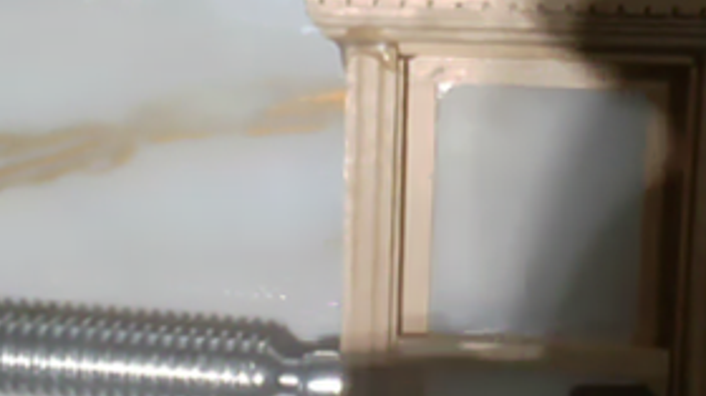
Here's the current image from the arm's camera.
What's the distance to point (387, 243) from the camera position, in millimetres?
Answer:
209 millimetres
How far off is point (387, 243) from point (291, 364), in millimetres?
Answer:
37 millimetres
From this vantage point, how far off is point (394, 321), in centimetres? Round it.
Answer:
21 centimetres
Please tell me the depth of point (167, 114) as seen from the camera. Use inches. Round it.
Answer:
9 inches
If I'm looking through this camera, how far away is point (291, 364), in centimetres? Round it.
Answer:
23 centimetres
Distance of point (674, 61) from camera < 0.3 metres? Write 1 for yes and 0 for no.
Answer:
1
